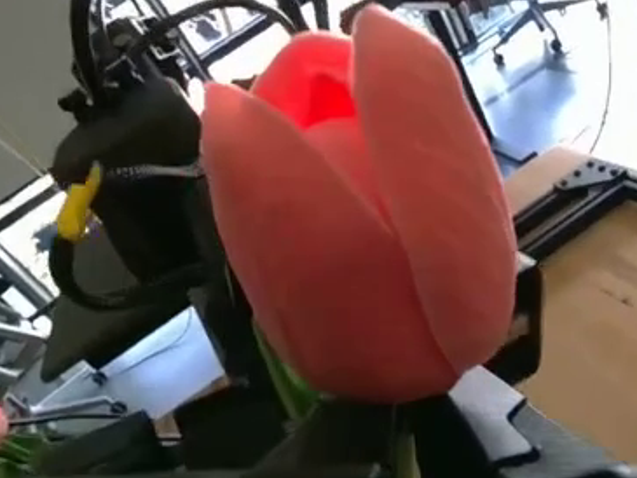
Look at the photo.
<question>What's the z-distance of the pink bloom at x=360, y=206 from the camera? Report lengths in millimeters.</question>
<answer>76 mm.</answer>
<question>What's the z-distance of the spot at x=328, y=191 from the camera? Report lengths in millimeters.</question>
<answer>76 mm.</answer>
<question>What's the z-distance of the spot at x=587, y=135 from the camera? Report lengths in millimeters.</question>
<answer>2359 mm.</answer>
